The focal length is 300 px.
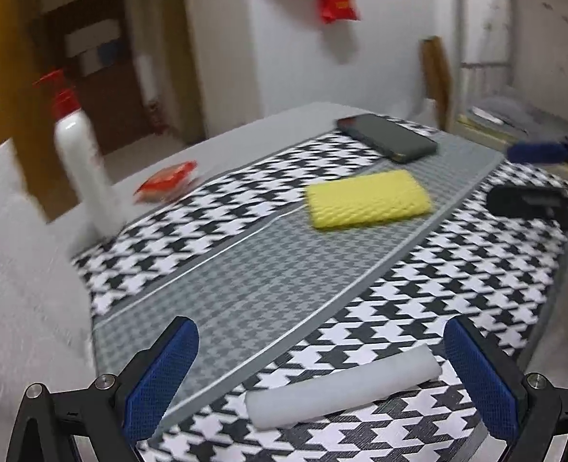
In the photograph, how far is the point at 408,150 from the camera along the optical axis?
13.23 inches

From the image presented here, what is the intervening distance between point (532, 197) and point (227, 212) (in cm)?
26.8

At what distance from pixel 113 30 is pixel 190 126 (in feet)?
5.814

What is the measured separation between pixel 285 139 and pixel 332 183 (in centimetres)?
18.1

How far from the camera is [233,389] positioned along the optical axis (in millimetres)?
159

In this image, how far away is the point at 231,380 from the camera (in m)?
0.164

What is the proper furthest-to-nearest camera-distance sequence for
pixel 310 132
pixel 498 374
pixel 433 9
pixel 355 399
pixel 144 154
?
pixel 144 154 → pixel 433 9 → pixel 310 132 → pixel 355 399 → pixel 498 374

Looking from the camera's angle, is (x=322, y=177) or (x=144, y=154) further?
(x=144, y=154)

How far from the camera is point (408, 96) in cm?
187.5

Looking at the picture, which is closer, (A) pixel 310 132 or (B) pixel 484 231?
(B) pixel 484 231

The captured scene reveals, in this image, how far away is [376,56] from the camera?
1.536 metres

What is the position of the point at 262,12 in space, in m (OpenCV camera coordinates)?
(-0.130, -0.968, 1.064)

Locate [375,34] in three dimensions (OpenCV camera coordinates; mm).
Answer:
(517, -1196, 1445)

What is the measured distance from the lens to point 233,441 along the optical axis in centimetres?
13.2

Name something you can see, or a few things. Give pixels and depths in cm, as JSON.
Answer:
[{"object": "white foam roll", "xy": [342, 387], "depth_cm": 14.0}]

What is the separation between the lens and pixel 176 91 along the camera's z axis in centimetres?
241.4

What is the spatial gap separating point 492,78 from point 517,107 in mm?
438

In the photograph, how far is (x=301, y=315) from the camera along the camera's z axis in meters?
0.195
